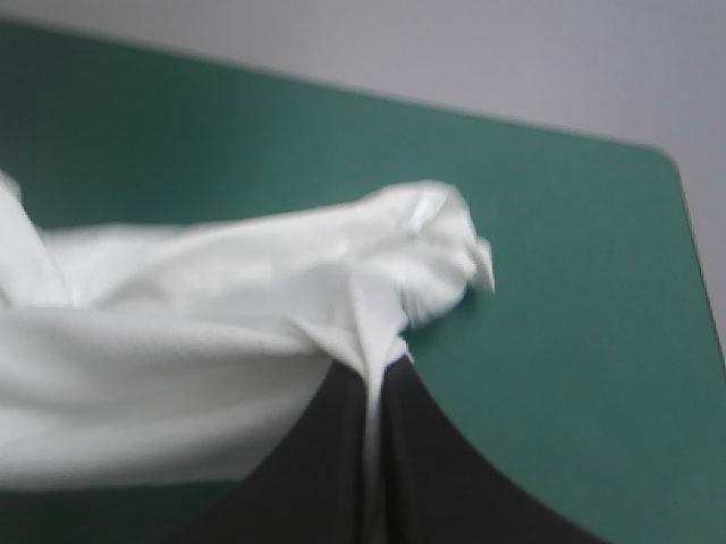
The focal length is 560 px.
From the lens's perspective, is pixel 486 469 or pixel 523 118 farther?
pixel 523 118

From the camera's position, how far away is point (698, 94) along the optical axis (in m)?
0.754

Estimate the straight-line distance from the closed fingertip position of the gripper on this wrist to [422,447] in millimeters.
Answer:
42

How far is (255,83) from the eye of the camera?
0.630 metres

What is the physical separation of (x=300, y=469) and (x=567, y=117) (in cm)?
69.0

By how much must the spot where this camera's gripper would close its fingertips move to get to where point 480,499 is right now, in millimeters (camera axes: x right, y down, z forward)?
(13, -1, -54)

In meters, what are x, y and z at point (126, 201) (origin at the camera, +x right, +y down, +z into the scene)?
(-0.221, -0.042, 0.529)

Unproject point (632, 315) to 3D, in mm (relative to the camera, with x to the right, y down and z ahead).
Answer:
(271, 70, 567)

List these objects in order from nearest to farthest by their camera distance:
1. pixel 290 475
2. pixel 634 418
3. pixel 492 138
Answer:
pixel 290 475 → pixel 634 418 → pixel 492 138

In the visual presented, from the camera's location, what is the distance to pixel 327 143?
60.7cm

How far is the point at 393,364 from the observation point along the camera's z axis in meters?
0.111

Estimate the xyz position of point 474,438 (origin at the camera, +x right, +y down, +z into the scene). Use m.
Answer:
(0.095, 0.163, 0.477)

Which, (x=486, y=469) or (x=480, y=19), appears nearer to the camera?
(x=486, y=469)

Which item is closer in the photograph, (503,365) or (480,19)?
(503,365)

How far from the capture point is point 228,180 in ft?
1.840

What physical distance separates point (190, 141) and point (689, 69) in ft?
2.196

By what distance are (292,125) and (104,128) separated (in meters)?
0.187

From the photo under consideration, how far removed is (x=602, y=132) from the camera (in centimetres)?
68.5

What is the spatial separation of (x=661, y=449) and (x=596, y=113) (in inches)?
15.65

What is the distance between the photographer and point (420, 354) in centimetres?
50.7

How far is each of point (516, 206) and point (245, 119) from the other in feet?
1.009

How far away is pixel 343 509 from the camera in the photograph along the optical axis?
0.067 m

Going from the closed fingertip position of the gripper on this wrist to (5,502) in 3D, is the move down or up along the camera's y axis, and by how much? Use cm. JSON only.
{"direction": "down", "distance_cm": 14.5}

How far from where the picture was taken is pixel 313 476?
74 mm

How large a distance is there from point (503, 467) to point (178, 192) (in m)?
0.385

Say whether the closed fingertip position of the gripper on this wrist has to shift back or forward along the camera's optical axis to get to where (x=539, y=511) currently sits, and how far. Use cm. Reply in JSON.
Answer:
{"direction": "back", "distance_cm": 5.7}

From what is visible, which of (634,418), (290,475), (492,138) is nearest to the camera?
(290,475)
